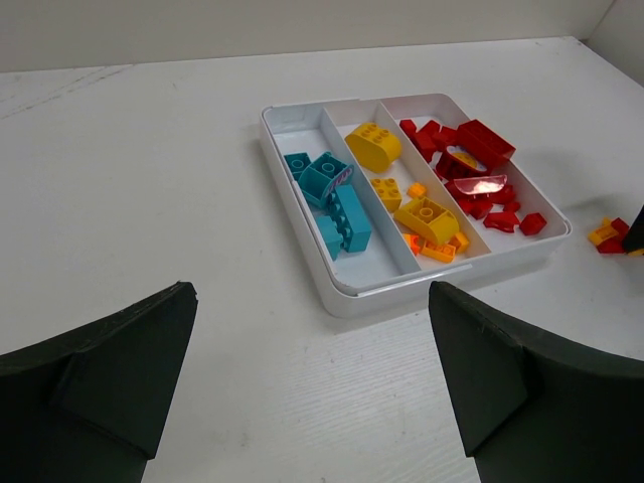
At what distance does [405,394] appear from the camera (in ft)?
1.053

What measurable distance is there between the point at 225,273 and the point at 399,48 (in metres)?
0.530

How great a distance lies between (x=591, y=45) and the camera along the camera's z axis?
2.719 feet

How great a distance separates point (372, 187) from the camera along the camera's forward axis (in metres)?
0.408

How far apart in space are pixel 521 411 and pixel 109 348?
94 millimetres

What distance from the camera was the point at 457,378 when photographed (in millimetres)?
121

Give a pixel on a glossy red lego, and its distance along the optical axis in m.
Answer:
(478, 185), 0.437 m

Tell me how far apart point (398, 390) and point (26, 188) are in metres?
0.415

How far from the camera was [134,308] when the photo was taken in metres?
0.115

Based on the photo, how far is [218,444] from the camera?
283mm

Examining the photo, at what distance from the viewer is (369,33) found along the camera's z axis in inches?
25.47

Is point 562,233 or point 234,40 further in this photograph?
point 234,40

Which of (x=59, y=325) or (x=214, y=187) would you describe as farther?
(x=214, y=187)

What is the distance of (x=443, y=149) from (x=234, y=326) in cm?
34.0

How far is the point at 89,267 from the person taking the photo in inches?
13.97

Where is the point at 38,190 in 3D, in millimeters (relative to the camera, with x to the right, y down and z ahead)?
(-294, -58, 400)

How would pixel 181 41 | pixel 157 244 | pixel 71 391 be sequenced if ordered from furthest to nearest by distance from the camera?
pixel 181 41, pixel 157 244, pixel 71 391

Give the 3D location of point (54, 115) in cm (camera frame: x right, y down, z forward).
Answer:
(-32.6, -16.0, 47.1)
